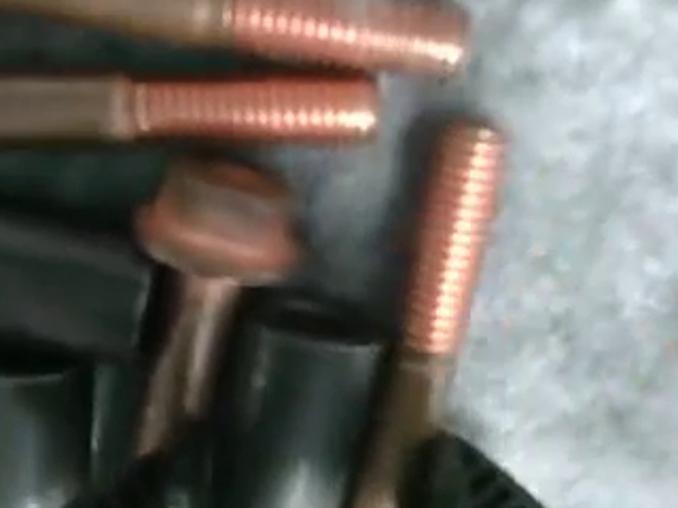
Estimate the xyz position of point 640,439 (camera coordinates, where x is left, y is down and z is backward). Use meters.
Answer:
(-0.039, 0.024, -0.125)

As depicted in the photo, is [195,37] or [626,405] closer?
[195,37]

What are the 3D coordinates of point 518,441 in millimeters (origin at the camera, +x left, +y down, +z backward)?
(-23, 24, -125)

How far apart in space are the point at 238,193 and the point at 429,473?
0.134ft

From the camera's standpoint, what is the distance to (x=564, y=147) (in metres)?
0.115

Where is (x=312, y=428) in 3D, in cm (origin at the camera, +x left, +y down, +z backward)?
(0.3, 2.0, -11.0)

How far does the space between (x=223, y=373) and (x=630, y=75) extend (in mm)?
59

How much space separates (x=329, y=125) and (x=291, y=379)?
1.15 inches

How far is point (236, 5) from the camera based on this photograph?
4.01 inches

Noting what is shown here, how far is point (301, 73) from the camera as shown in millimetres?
108

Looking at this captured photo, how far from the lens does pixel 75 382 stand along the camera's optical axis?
11.2cm

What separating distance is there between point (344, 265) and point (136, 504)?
0.125 feet

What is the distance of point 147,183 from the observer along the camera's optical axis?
11.6 centimetres

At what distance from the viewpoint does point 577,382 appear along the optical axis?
0.123 meters

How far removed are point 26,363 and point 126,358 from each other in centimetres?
1.2

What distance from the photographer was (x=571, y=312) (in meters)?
0.120

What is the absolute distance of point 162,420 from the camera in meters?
0.112

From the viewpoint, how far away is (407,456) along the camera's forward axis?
0.114 metres
